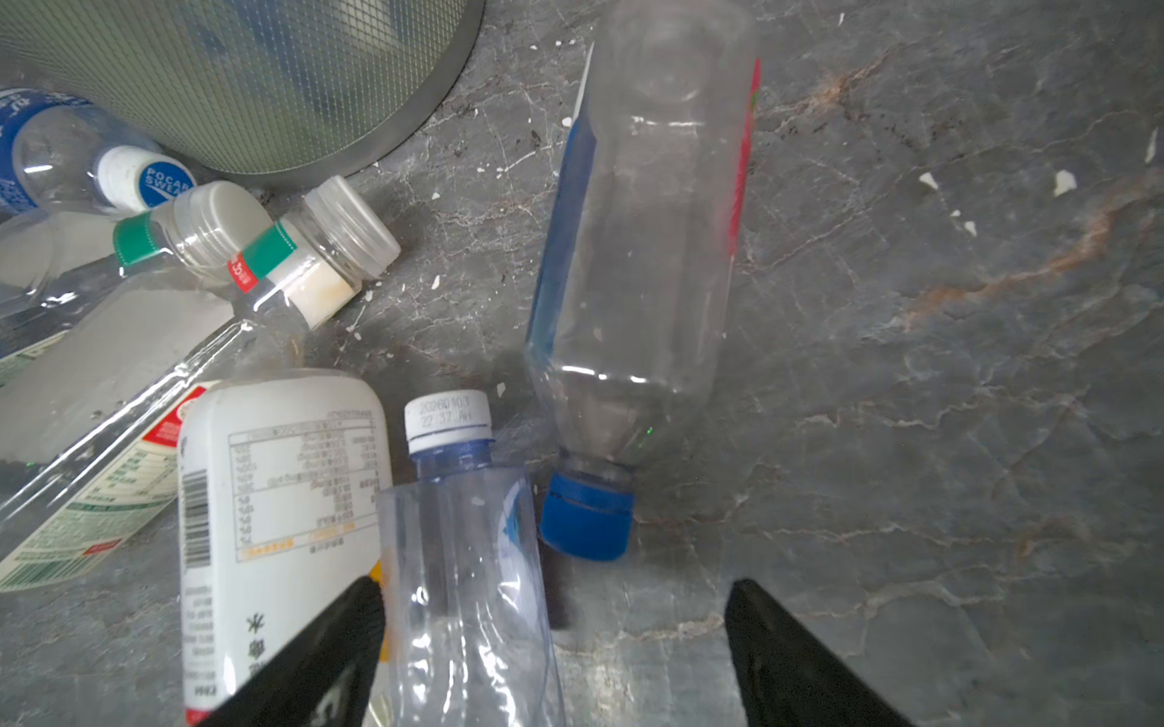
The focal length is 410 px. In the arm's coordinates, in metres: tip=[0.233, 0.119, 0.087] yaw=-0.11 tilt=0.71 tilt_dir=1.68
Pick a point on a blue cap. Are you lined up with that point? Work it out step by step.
Blue cap: pixel (588, 511)
Where the gripper would land if lowered straight down: (571, 560)
Gap right in the picture ≈ 0.005 m
Gap up in the picture ≈ 0.015 m
Picture right, in the arm's axes = (cos(yaw), sin(yaw)) = (cos(-0.11), sin(-0.11)) = (0.994, -0.110)
Picture up, in the arm's axes = (-sin(yaw), cos(yaw)) = (0.110, 0.994)
Move = gap right × picture right + gap up × picture up = 0.005 × (0.994, -0.110) + 0.015 × (0.110, 0.994) = (0.007, 0.014) m
New position = tip + move = (0.233, 0.119) + (0.007, 0.014) = (0.240, 0.133) m
Length of the move = √(0.007² + 0.014²) = 0.016 m
Lined up (within 0.02 m)? 0.016 < 0.02, so yes
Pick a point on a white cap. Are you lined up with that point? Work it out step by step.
White cap: pixel (446, 417)
Where the gripper would land if lowered straight down: (571, 560)
Gap right in the picture ≈ -0.045 m
Gap up in the picture ≈ 0.043 m
Picture right, in the arm's axes = (cos(yaw), sin(yaw)) = (cos(-0.11), sin(-0.11)) = (0.994, -0.110)
Picture up, in the arm's axes = (-sin(yaw), cos(yaw)) = (0.110, 0.994)
Move = gap right × picture right + gap up × picture up = -0.045 × (0.994, -0.110) + 0.043 × (0.110, 0.994) = (-0.040, 0.048) m
New position = tip + move = (0.233, 0.119) + (-0.040, 0.048) = (0.193, 0.167) m
Length of the move = √((-0.040)² + 0.048²) = 0.062 m
Lined up (within 0.02 m)? 0.062 ≥ 0.02, so no
